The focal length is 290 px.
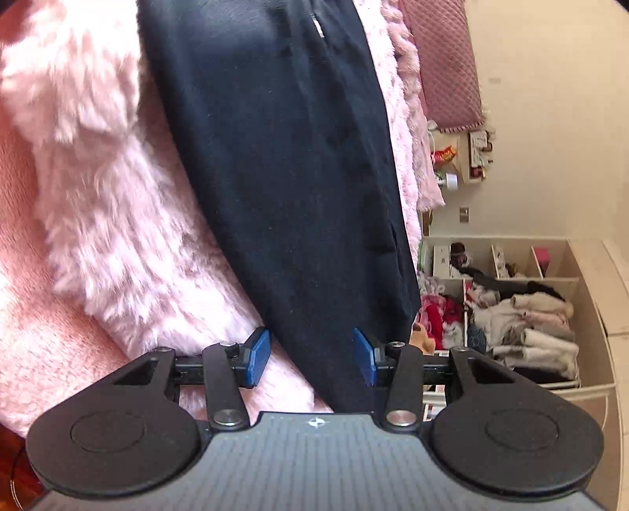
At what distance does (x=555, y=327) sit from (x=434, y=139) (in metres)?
1.687

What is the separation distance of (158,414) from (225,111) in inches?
3.80

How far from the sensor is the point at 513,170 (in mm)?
2085

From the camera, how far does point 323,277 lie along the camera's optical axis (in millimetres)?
165

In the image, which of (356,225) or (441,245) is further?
(441,245)

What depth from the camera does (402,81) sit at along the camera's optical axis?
724 mm

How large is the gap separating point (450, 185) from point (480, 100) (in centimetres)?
84.0

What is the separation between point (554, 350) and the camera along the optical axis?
142.1 centimetres

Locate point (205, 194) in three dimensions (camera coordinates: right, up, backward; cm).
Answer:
(-3.6, 2.2, -8.9)

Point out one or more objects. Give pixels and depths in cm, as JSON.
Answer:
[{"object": "fluffy pink blanket", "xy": [102, 204], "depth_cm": 6.1}]

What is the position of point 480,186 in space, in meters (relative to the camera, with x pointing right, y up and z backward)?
(1.488, 0.695, -2.317)

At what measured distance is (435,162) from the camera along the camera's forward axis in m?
1.829

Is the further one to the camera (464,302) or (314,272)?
(464,302)

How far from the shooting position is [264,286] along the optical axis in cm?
11.7

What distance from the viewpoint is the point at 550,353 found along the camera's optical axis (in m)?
1.407

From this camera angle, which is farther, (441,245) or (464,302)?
(441,245)

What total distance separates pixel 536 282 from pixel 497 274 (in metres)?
0.403

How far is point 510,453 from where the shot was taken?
41mm
